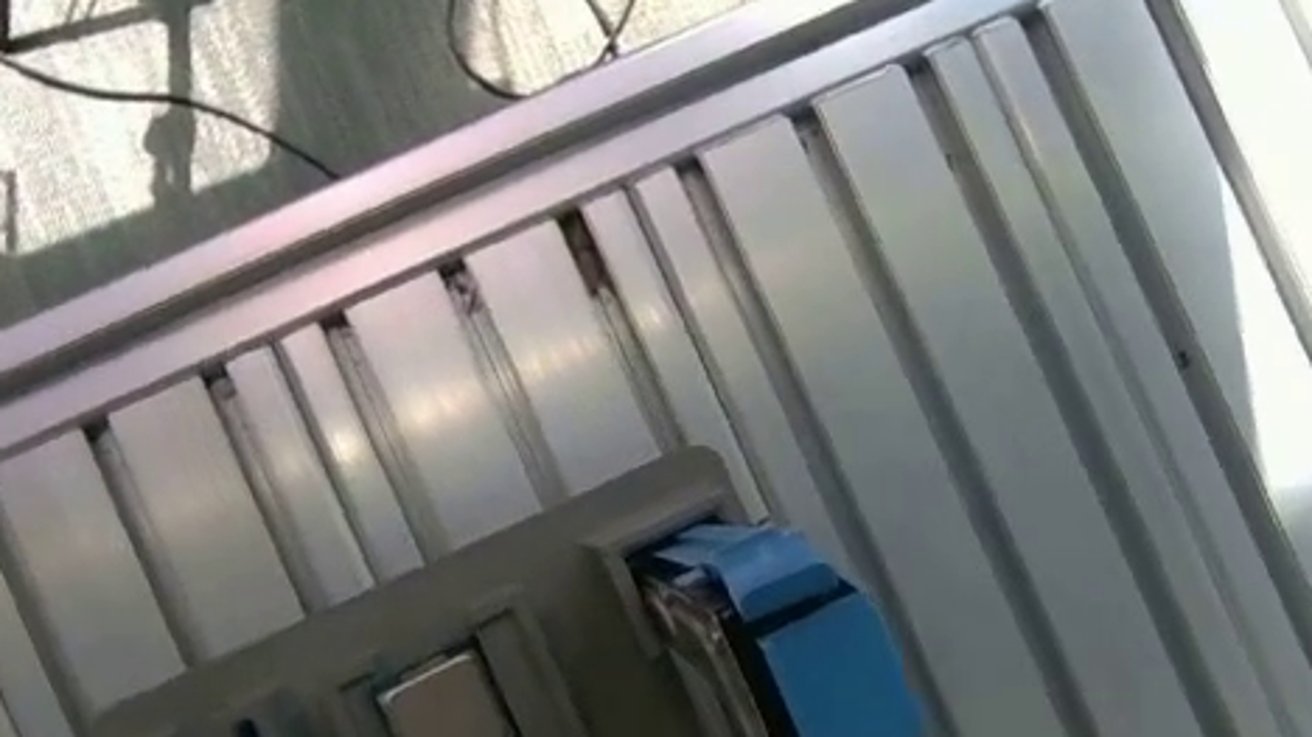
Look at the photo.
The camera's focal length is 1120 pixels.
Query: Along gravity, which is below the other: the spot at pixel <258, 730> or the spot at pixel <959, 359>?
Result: The one that's lower is the spot at pixel <959, 359>.
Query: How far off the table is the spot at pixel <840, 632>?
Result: Relative to the table, the height of the spot at pixel <840, 632> is 6.3 in.
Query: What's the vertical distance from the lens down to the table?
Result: The camera is 13.5 in above the table.
